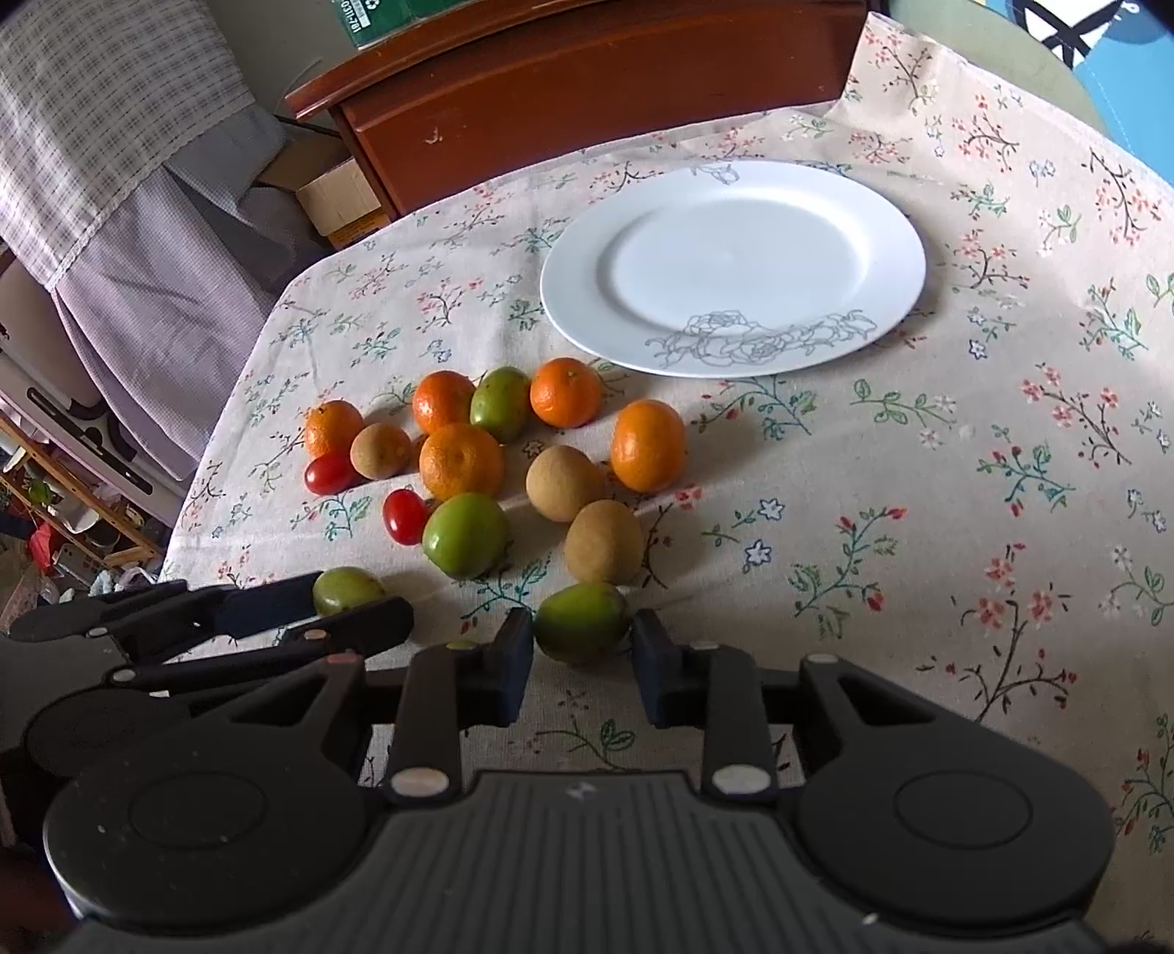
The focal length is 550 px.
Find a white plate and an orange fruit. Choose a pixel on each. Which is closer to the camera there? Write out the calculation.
White plate: pixel (723, 269), depth ≈ 25.8 cm
Orange fruit: pixel (564, 389), depth ≈ 21.6 cm
Comparison: 21.6 < 25.8
Closer to the camera: orange fruit
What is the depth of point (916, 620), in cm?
14.2
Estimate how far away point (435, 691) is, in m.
0.080
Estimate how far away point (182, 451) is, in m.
0.636
